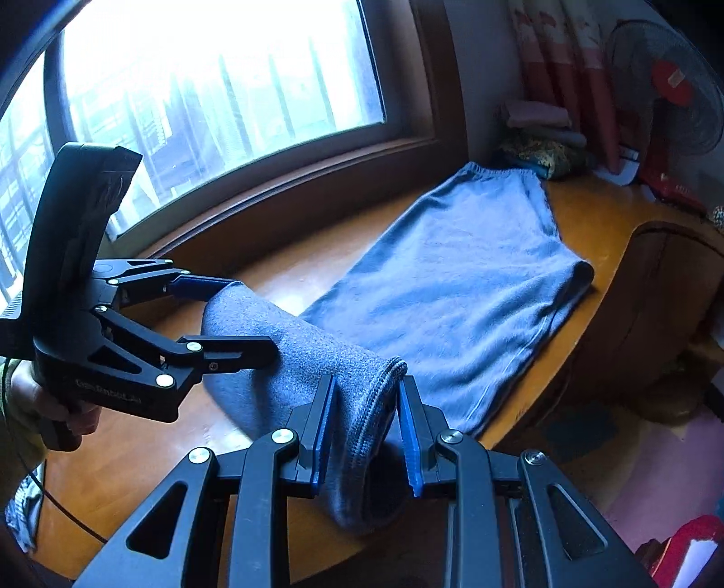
(1) How much distance separates the camera from pixel 281,296?
Solution: approximately 33.8 centimeters
(2) Find out if pixel 543,277 is farther than 50 centimeters from the camera
Reply YES or NO.
Solution: NO
(3) Estimate the distance between the camera and pixel 184,368.
Solution: approximately 11.7 centimeters
(4) Report the depth value at pixel 167,182.
Solution: approximately 37.9 centimeters
(5) Pixel 313,302 closer than 40 centimeters to the lens? Reply YES or NO.
Solution: YES
